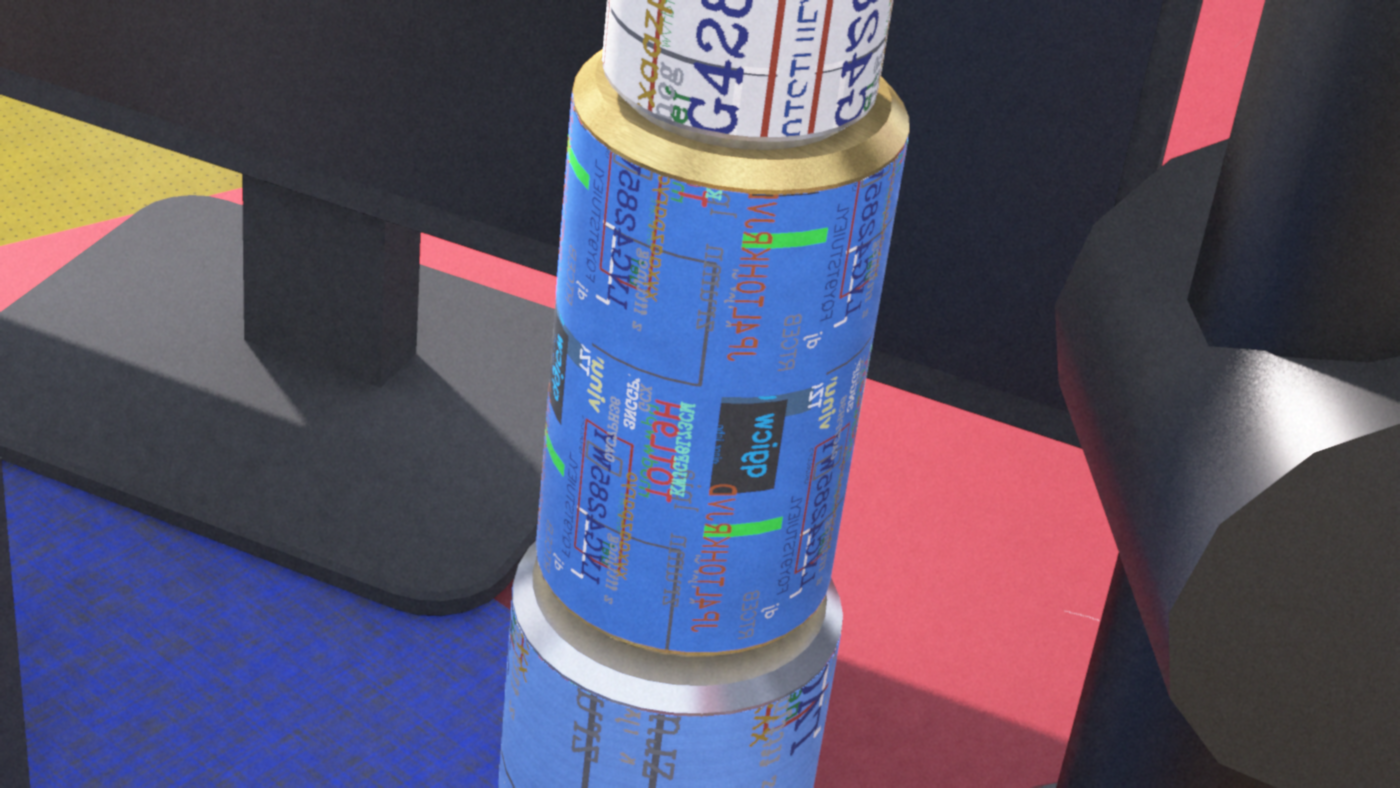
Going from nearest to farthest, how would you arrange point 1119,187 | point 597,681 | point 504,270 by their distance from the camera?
point 597,681
point 1119,187
point 504,270

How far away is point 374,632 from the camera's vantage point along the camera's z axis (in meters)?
0.71

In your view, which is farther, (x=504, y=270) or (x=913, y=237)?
(x=504, y=270)

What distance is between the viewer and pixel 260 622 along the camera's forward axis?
70.4cm

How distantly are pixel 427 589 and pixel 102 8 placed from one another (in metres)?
0.22

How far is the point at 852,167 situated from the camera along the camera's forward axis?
16.92 inches

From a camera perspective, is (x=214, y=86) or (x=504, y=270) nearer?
(x=214, y=86)

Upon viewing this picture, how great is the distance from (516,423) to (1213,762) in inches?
13.39

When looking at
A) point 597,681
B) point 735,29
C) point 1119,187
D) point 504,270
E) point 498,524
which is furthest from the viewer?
point 504,270

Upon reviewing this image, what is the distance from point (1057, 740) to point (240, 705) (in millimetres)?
245

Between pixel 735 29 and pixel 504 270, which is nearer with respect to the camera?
pixel 735 29

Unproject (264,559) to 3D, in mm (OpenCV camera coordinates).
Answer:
(-137, 52, 725)

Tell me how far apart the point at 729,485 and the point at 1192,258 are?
0.11 m

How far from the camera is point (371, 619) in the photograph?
71.1 cm

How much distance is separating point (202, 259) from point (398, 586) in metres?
0.20

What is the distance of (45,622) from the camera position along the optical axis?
69.4 centimetres

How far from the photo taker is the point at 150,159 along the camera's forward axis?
272.0cm

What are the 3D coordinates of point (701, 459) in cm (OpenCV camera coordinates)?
(0.0, 1.3, 45.8)

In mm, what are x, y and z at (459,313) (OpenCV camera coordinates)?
(-87, -29, 837)

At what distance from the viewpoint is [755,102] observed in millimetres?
416

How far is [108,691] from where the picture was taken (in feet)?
2.21

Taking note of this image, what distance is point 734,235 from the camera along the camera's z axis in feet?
1.40
